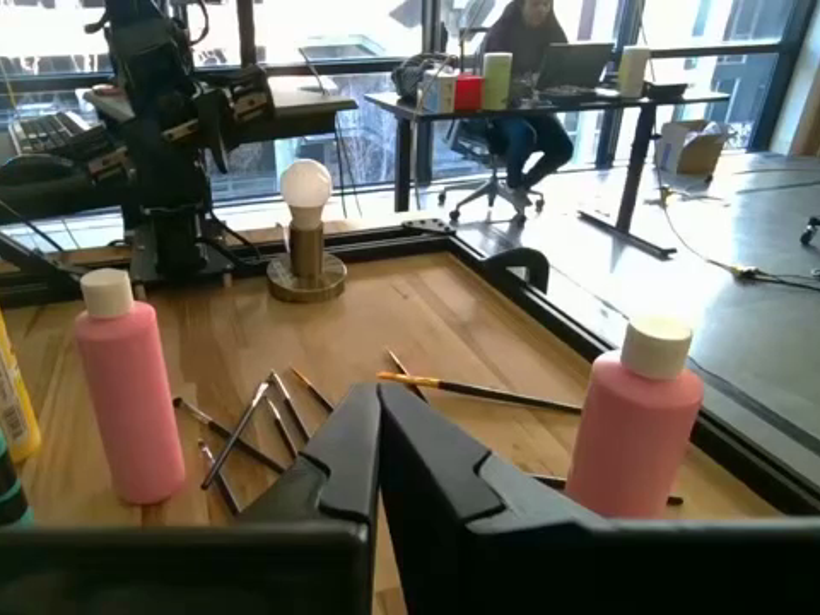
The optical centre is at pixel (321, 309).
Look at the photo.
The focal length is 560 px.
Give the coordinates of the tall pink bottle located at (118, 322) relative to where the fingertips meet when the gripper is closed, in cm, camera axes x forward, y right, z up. (21.5, -13.6, 1.0)
